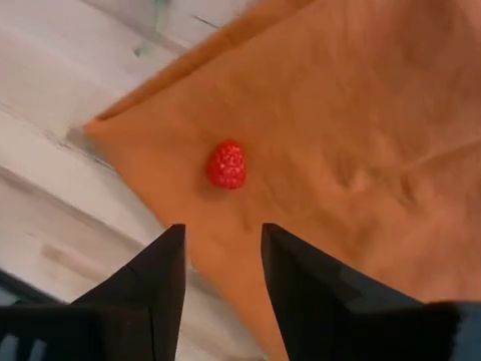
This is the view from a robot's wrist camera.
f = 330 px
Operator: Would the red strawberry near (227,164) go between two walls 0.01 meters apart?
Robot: no
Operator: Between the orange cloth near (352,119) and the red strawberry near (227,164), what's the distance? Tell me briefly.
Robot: The orange cloth near (352,119) and the red strawberry near (227,164) are 0.071 meters apart.
